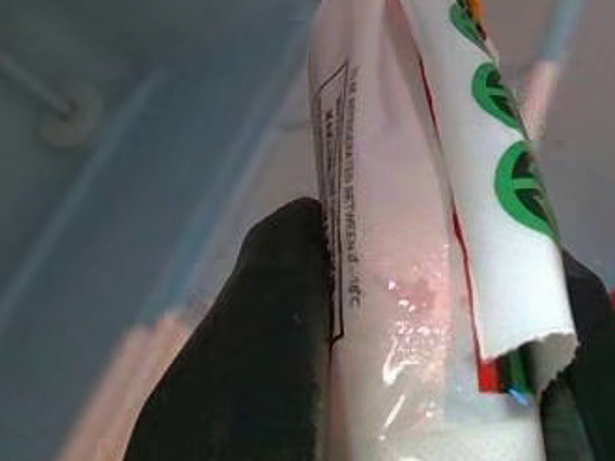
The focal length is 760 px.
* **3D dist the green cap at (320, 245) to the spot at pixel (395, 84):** can't see any green cap
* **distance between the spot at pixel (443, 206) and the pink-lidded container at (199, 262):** not in this picture
